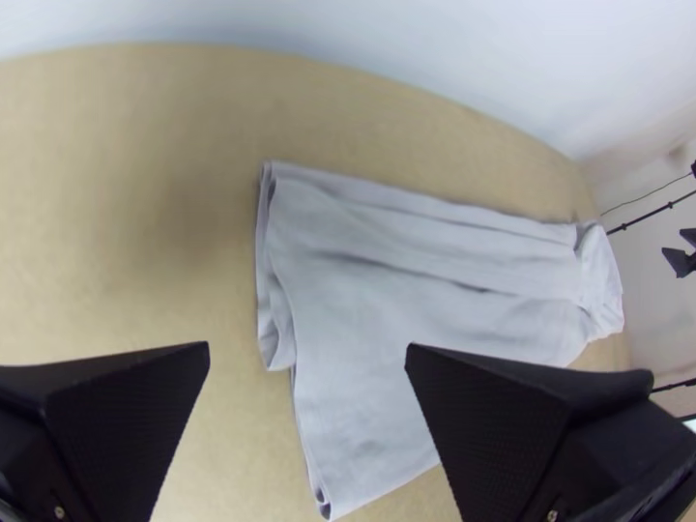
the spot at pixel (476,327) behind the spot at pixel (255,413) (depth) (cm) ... 11.2
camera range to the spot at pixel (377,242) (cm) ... 23.7
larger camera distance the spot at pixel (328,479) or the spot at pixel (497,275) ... spot at pixel (497,275)
